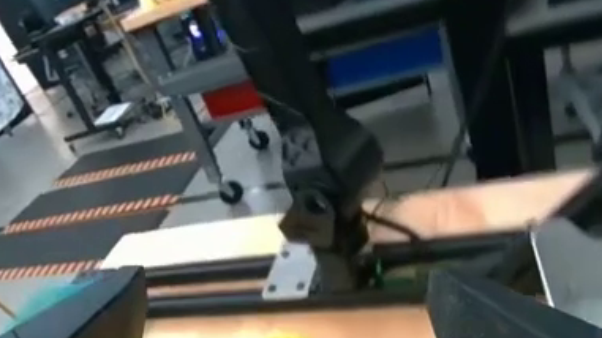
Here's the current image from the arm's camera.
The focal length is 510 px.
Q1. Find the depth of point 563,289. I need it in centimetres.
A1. 39.9 cm

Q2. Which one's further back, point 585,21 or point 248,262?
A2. Point 585,21

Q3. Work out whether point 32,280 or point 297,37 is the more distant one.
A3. Point 32,280

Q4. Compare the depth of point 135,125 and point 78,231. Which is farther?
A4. Point 135,125

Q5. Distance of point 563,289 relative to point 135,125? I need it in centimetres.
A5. 409.1 cm

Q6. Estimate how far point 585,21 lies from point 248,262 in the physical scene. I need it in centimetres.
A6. 56.7 cm

